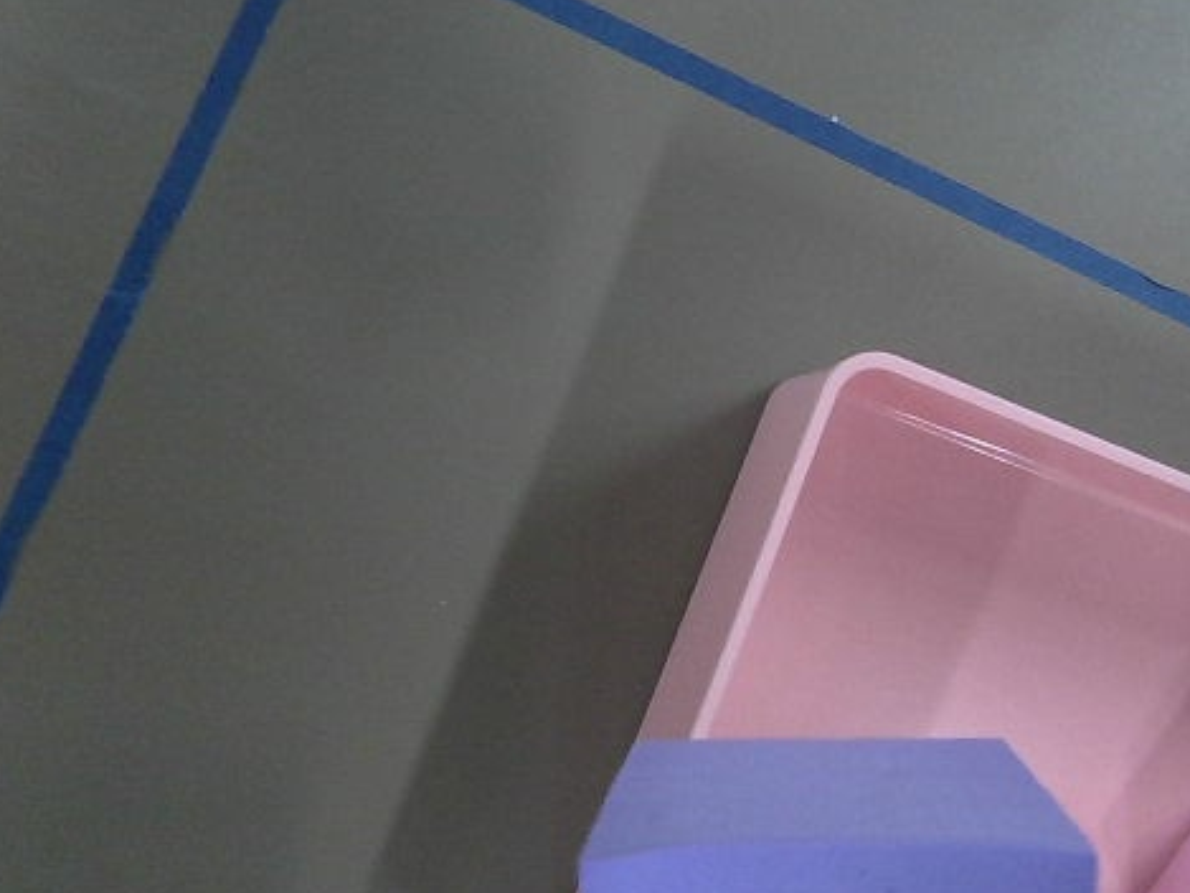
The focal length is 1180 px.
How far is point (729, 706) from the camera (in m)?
0.392
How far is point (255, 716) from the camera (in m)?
0.369
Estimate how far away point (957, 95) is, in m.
0.401
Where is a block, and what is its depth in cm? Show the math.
Location: (772, 851)
Edge pixels: (584, 852), (1092, 852)
Size in the image = 1092 - 584 = 508 px
True size ≈ 5.9 cm
Depth = focal length × true size / size in the image = 1180 × 5.9 / 508 = 13.7 cm
